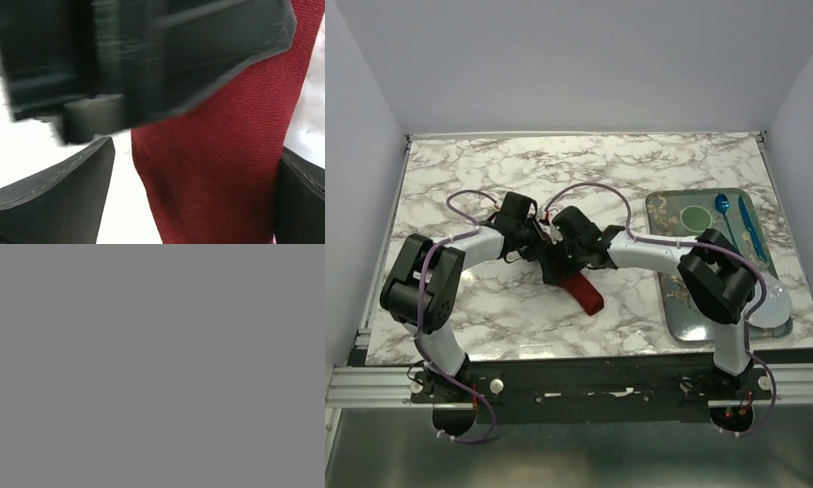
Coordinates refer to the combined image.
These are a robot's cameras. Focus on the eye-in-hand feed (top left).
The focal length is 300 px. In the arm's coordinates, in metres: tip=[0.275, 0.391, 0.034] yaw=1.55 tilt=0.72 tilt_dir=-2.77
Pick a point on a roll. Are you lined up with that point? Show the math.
Roll: at (226, 173)
Where the gripper would land if lowered straight down: (185, 145)
Error right in the picture ≈ 0.027 m
Error up in the picture ≈ 0.001 m
Picture right, in the arm's axes = (cos(yaw), sin(yaw)) = (cos(1.55), sin(1.55)) = (0.021, 1.000)
Picture up, in the arm's axes = (-sin(yaw), cos(yaw)) = (-1.000, 0.021)
Move = error right × picture right + error up × picture up = 0.027 × (0.021, 1.000) + 0.001 × (-1.000, 0.021) = (0.000, 0.027) m
Goal = tip + move = (0.275, 0.391) + (0.000, 0.027) = (0.275, 0.418) m
Distance to move = √(0.000² + 0.027²) = 0.027 m
Lined up (within 0.02 m)? 0.027 ≥ 0.02, so no
